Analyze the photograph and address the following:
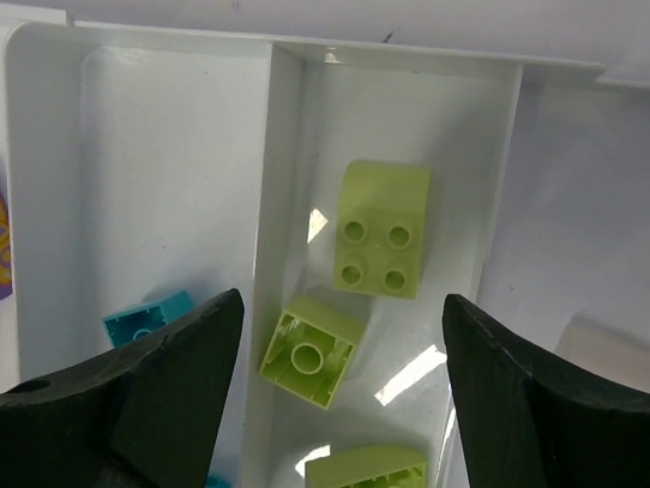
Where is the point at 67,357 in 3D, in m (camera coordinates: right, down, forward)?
(-0.121, 0.054, 0.229)

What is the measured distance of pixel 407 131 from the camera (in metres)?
0.176

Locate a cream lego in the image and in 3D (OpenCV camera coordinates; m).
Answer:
(606, 351), at (0.102, 0.039, 0.163)

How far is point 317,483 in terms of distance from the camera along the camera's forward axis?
18.5 cm

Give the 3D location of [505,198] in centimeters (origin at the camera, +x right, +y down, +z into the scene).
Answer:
(6.7, -1.7, 17.0)

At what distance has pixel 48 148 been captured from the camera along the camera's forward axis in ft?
0.662

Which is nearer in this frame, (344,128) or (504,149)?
(504,149)

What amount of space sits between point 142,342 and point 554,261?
5.57 inches

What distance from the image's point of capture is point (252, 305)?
0.574ft

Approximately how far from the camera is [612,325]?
0.548ft

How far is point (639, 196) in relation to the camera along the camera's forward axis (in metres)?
0.157

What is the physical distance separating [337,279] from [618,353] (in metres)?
0.105

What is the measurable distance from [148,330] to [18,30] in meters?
0.121

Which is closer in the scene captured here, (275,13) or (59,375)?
(59,375)

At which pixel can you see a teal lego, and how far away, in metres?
(150,319), 0.203 metres

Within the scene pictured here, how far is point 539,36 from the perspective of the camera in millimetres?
162

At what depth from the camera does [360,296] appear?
0.193m

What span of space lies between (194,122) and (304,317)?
0.093m

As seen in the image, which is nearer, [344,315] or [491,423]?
[491,423]
